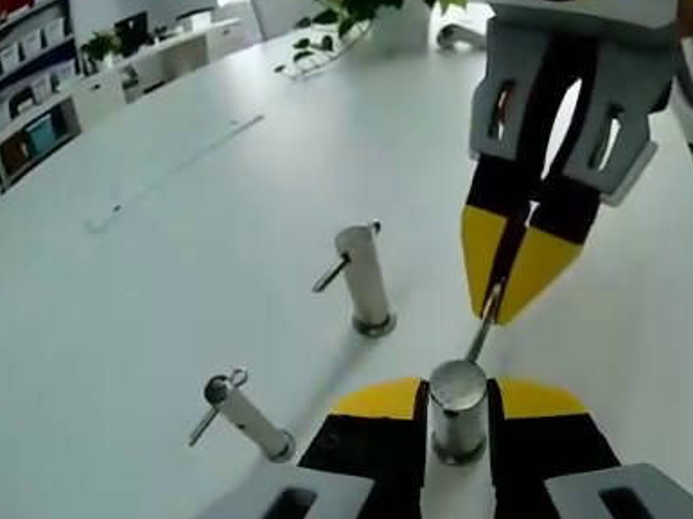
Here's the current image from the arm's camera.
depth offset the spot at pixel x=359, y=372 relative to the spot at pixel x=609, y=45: 4 in
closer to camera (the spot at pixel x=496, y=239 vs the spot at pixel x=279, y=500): The spot at pixel x=279, y=500
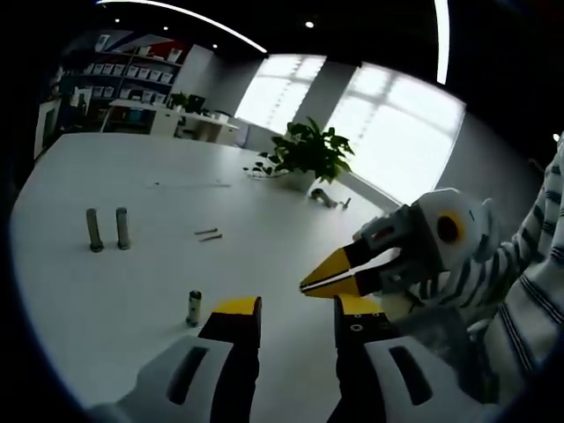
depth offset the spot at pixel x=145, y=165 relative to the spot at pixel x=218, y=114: -109 in
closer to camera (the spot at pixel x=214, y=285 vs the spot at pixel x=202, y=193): The spot at pixel x=214, y=285
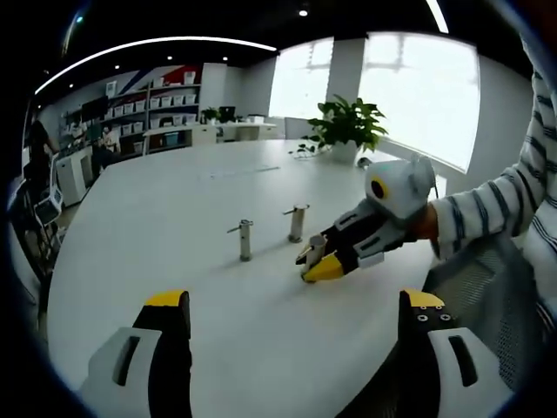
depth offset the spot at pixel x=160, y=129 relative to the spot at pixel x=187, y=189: 80 in
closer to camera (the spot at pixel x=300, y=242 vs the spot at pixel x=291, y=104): The spot at pixel x=300, y=242
